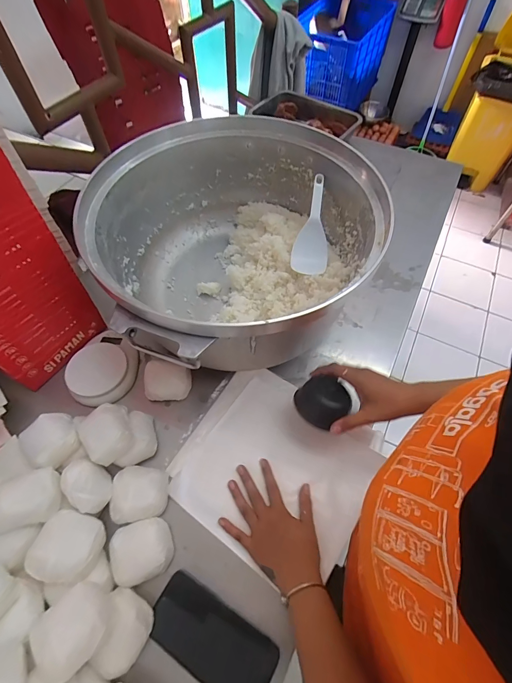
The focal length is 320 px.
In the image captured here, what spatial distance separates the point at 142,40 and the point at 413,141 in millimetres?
2047

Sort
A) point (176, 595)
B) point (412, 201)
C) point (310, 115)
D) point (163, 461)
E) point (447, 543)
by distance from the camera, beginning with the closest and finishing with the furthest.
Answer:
point (447, 543), point (176, 595), point (163, 461), point (412, 201), point (310, 115)

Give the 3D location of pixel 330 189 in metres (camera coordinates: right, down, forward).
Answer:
(0.144, -0.294, 0.625)

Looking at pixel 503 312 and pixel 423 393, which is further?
pixel 503 312

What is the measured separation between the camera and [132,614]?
0.408 m

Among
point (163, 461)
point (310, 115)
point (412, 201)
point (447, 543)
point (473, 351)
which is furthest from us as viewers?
point (473, 351)

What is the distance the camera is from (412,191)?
77.6 centimetres

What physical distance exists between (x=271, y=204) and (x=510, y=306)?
1.617m

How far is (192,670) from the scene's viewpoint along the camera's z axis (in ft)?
1.340

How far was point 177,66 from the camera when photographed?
0.809 metres

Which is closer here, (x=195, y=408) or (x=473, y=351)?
(x=195, y=408)

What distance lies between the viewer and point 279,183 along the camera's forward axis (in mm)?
679

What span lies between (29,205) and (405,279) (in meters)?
0.729

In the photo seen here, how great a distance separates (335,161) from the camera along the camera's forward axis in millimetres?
588

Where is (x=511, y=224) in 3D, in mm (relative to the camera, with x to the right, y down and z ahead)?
(1410, -647, 1786)

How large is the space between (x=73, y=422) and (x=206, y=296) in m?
0.329

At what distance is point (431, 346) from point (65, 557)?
161.9cm

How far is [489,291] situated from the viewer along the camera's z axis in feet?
5.638

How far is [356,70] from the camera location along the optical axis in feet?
5.776

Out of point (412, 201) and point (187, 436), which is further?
point (412, 201)

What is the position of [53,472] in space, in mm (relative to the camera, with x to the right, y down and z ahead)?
(-296, 191, 473)

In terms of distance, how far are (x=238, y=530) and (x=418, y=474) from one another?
0.331m

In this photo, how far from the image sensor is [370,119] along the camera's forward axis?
2.054 metres
